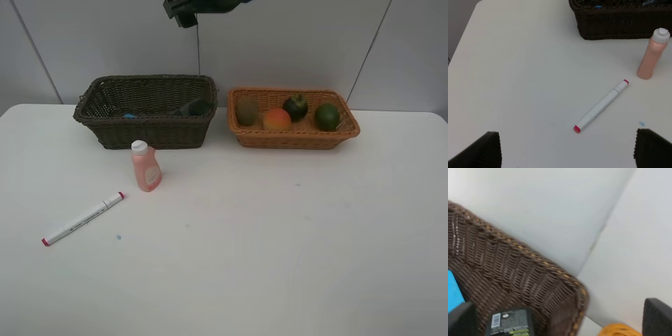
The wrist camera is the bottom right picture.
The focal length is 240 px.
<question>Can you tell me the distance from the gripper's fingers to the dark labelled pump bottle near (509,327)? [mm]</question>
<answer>About 242 mm.</answer>
